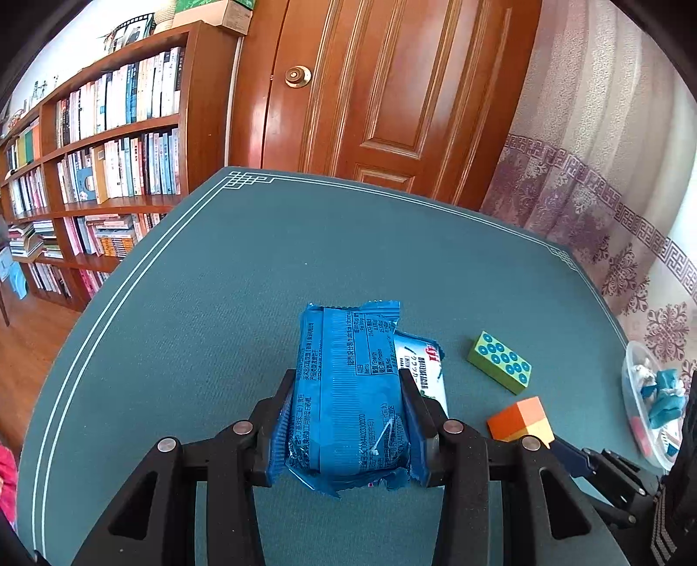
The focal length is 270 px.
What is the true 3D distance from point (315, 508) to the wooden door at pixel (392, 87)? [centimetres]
86.4
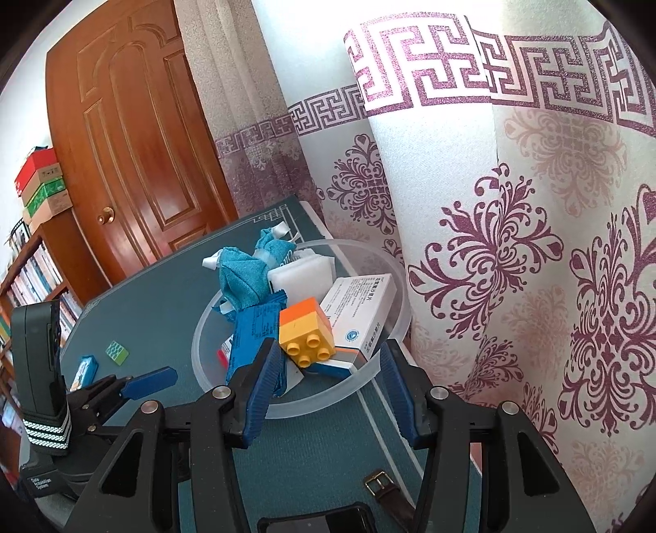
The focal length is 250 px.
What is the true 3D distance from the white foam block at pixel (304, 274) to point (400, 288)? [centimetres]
8.9
